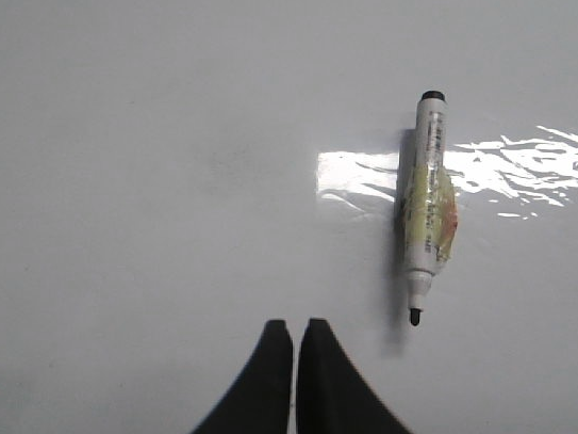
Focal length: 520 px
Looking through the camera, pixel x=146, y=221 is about 11.1 inches away.
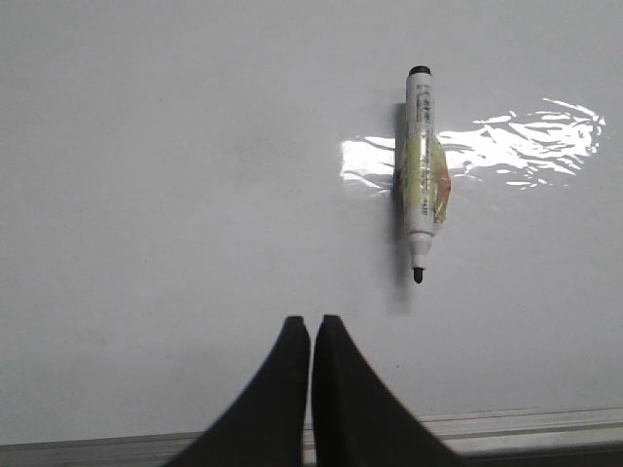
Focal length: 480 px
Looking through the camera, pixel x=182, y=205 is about 11.1 inches away.
